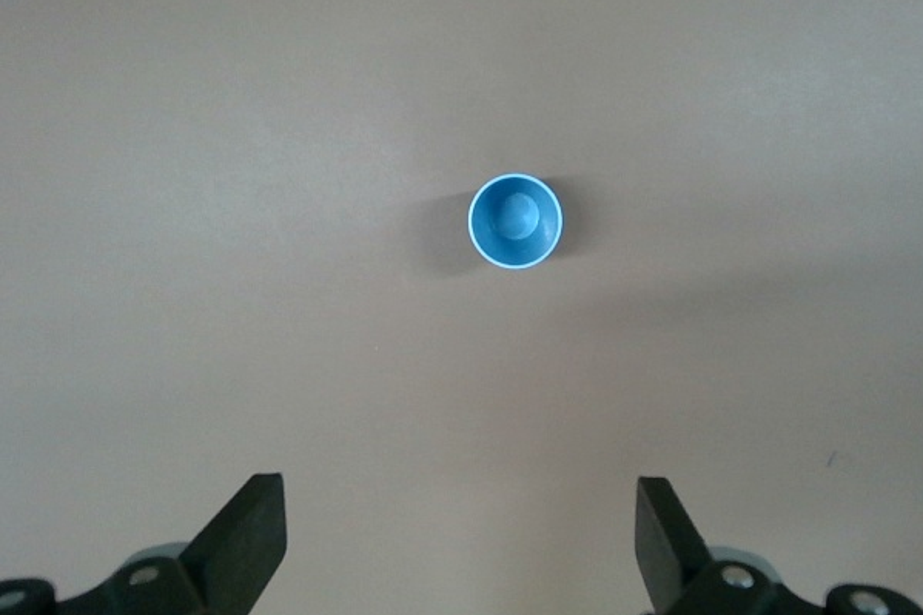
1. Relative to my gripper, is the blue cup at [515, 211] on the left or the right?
Right, as far as I can tell.
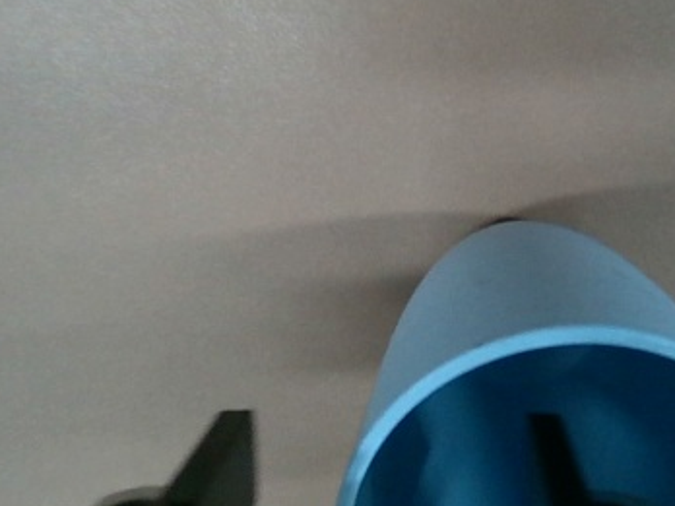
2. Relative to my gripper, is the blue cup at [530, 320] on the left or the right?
Right, as far as I can tell.
